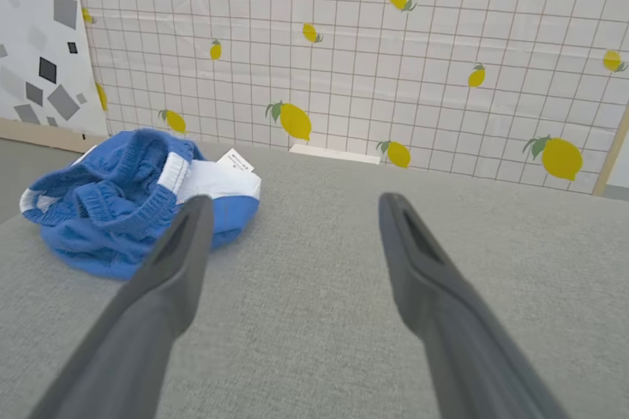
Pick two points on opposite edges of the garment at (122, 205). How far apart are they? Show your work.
True size ≈ 16.0 cm
Opposite edges: (41, 234), (232, 167)
Apparent size = √((232 - 41)² + (234 - 167)²) = 202 px
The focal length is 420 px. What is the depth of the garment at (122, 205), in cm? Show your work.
Distance = focal length × true size / apparent size = 420 × 16.0 / 202 = 33.3 cm
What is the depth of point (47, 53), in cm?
118.8
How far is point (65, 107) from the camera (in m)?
1.265
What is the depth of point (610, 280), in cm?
30.2
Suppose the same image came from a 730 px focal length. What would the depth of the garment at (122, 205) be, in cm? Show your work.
Distance = focal length × true size / apparent size = 730 × 16.0 / 202 = 57.8 cm
